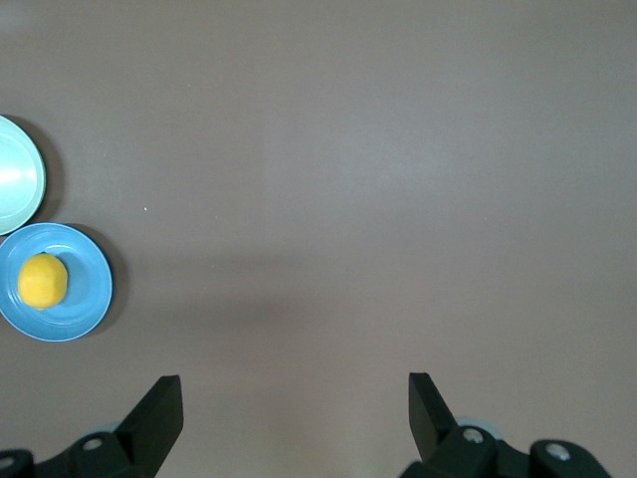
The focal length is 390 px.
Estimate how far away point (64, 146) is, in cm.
62.4
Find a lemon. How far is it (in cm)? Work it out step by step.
Location: (43, 281)
Opposite edges: (31, 306), (55, 257)
Apparent span = √((55 − 31)² + (306 − 257)²) = 55 px
True span ≈ 8.1 cm
Depth = focal length × true span / apparent span = 390 × 8.1 / 55 = 57.4 cm
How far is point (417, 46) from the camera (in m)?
0.603
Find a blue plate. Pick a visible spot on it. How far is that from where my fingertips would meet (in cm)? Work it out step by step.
Where the fingertips would meet: pixel (295, 380), depth ≈ 16.4 cm
Blue plate: pixel (88, 299), depth ≈ 64.3 cm
Ahead = object depth − fingertip depth = 64.3 − 16.4 = 47.9 cm
Right of the fingertips ≈ -38.1 cm
Down from the fingertips ≈ 3.9 cm
Total distance = √(ahead² + right² + down²) = √(47.9² + (-38.1)² + 3.9²) = 61.3 cm
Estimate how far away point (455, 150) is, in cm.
62.0
